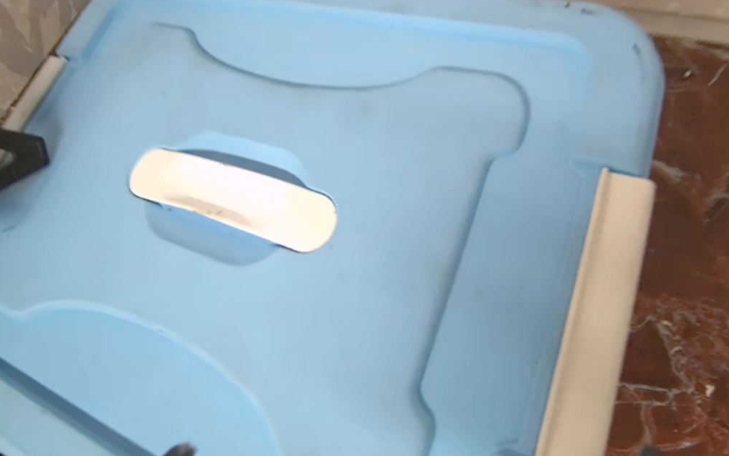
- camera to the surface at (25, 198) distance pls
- about 278 millimetres
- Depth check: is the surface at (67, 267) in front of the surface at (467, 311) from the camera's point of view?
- no
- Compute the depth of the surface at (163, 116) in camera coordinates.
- about 264 millimetres
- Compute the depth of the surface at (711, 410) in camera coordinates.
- about 278 millimetres
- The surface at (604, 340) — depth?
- about 149 millimetres
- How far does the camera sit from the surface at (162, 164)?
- about 251 millimetres
